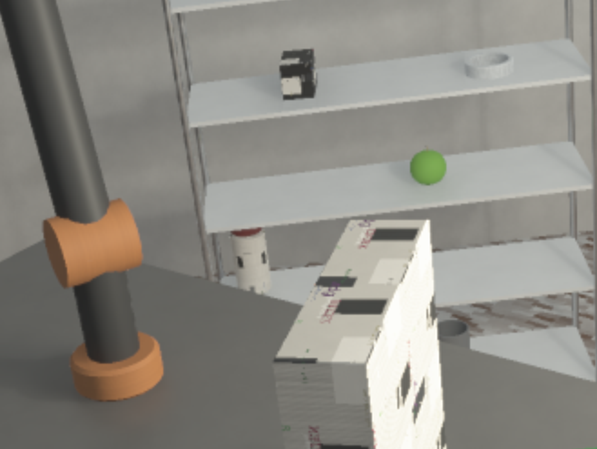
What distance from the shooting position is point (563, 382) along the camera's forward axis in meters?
1.298

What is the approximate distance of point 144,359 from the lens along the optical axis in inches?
53.62

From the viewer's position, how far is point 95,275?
1.321 metres

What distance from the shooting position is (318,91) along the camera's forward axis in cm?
268.5

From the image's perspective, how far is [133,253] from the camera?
1325mm
